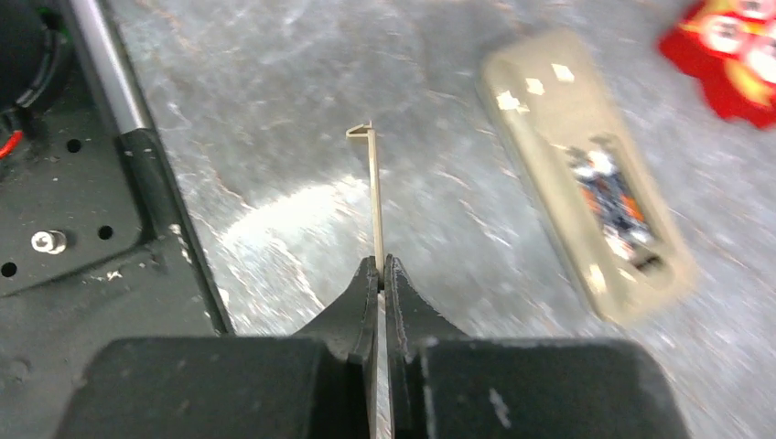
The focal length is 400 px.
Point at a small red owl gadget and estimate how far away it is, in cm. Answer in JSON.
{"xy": [717, 45], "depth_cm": 17.9}
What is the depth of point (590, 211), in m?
0.166
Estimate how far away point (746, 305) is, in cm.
18.9
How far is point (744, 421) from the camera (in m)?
0.184
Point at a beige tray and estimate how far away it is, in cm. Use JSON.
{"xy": [551, 107], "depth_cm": 16.8}
